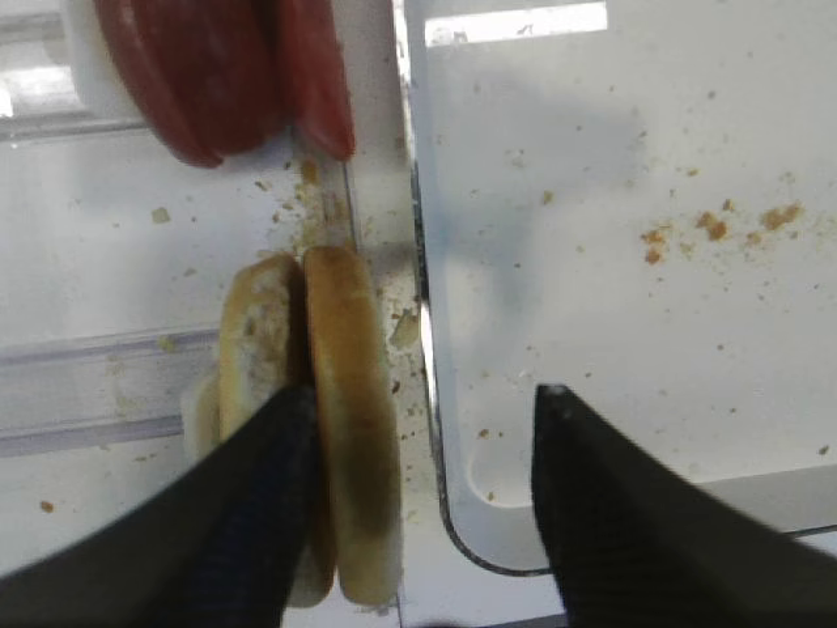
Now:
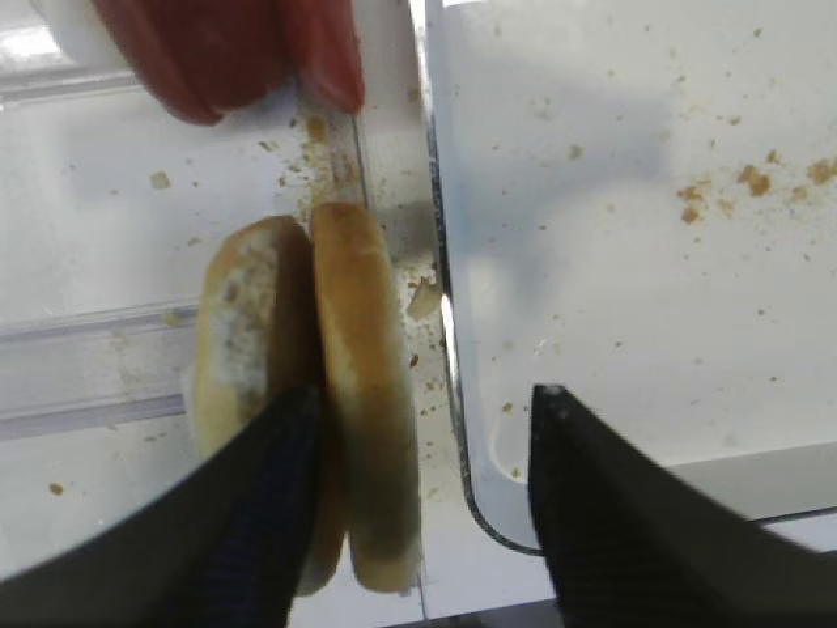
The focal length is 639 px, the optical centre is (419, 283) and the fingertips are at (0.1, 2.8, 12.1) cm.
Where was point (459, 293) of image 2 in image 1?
[439, 324]
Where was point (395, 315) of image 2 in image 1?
[380, 343]
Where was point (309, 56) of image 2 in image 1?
[304, 110]
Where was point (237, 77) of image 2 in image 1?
[239, 127]
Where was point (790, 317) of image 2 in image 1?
[747, 352]
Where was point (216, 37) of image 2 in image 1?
[222, 92]
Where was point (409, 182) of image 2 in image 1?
[394, 221]
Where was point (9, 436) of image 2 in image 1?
[4, 454]
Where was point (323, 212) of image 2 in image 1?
[317, 255]
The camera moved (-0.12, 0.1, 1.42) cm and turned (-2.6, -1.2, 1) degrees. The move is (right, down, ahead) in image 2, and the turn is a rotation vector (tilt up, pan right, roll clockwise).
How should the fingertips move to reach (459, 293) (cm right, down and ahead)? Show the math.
Match in image 1: (439, 324)
Lens distortion: small
Corrected for the turn = (439, 324) rotated by (2.6, 1.2, -1) degrees = (453, 295)
Shift in x = 453 - 459 = -6 px, too small to triangulate
Depth ~ 20.6 cm
Right of the camera = (x - centre x) * depth / focal length = (459 - 419) * 20.6 / 639 = 1.3 cm
Down from the camera = (y - centre y) * depth / focal length = (293 - 283) * 20.6 / 639 = 0.3 cm
Offset = (right, down, depth) - fingertips = (1.3, 0.3, 20.6) - (0.1, 2.8, 12.1) = (1.2, -2.5, 8.5) cm
Would the fingertips close on that exact spot? no
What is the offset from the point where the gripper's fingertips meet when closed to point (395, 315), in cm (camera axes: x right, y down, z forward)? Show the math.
Match in image 1: (380, 343)
Lens distortion: small
Corrected for the turn = (380, 343) rotated by (2.6, 1.2, -1) degrees = (394, 314)
Shift in x = 394 - 395 = -1 px, too small to triangulate
Depth ~ 12.0 cm
Right of the camera = (x - centre x) * depth / focal length = (395 - 419) * 12.0 / 639 = -0.5 cm
Down from the camera = (y - centre y) * depth / focal length = (315 - 283) * 12.0 / 639 = 0.6 cm
Offset = (right, down, depth) - fingertips = (-0.5, 0.6, 12.0) - (0.1, 2.8, 12.1) = (-0.6, -2.2, -0.1) cm
Would the fingertips close on that exact spot? no
